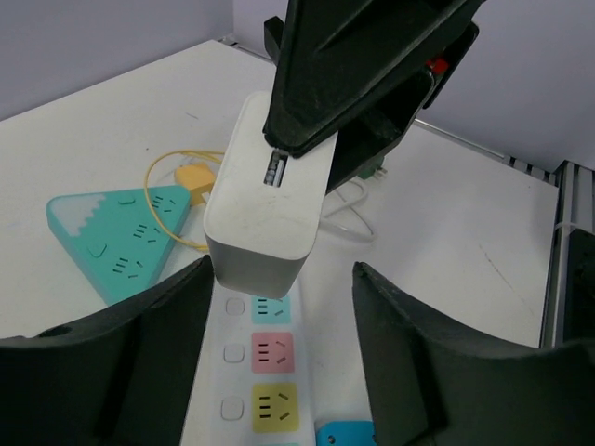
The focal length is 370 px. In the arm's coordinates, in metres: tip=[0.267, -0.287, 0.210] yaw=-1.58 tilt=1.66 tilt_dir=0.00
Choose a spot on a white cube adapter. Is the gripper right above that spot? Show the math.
White cube adapter: pixel (267, 195)
Going straight down, the gripper lands at: (281, 268)
Gap right in the image ≈ -0.009 m
Gap up in the image ≈ -0.013 m, ignoring height (the point only appears above the landing spot because of the viewpoint)
Image right, in the arm's axes = (cos(yaw), sin(yaw)) = (cos(-1.58), sin(-1.58)) = (-0.009, -1.000)
Image up, in the arm's axes = (-sin(yaw), cos(yaw)) = (1.000, -0.009)
Move = gap right × image right + gap up × image up = -0.009 × (-0.009, -1.000) + (-0.013) × (1.000, -0.009) = (-0.013, 0.009) m
Target = tip + move = (0.267, -0.287) + (-0.013, 0.009) = (0.254, -0.278) m
Length of the move = √((-0.013)² + 0.009²) = 0.016 m
Lined up (within 0.02 m)? 0.016 < 0.02, so yes
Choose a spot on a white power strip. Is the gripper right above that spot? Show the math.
White power strip: pixel (258, 369)
Going straight down, the gripper lands at: (281, 268)
Gap right in the image ≈ -0.002 m
Gap up in the image ≈ 0.028 m, ignoring height (the point only appears below the landing spot because of the viewpoint)
Image right, in the arm's axes = (cos(yaw), sin(yaw)) = (cos(-1.58), sin(-1.58)) = (-0.009, -1.000)
Image up, in the arm's axes = (-sin(yaw), cos(yaw)) = (1.000, -0.009)
Move = gap right × image right + gap up × image up = -0.002 × (-0.009, -1.000) + 0.028 × (1.000, -0.009) = (0.028, 0.002) m
Target = tip + move = (0.267, -0.287) + (0.028, 0.002) = (0.295, -0.285) m
Length of the move = √(0.028² + 0.002²) = 0.028 m
Lined up (within 0.02 m)? 0.028 ≥ 0.02, so no
